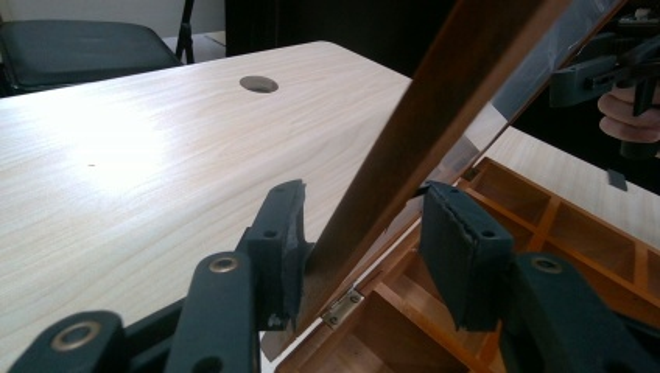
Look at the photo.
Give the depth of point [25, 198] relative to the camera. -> 23.2 cm
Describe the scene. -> A dark gripper holds the edge of a wooden-framed lid with a clear panel, on an open box divided into compartments. The box sits on a pale wood-grain table, with a black chair in the background. Part of another gripper and some fingers show at the upper right.
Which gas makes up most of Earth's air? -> Nitrogen
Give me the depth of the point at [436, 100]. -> 4.7 cm
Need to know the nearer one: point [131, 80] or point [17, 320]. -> point [17, 320]
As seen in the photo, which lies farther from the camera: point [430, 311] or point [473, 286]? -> point [430, 311]
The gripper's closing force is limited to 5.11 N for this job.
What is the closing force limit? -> 5.11 N
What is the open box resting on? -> The box is on the light wood-grain table.
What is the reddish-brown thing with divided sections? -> It is a wooden compartment box with its lid open.
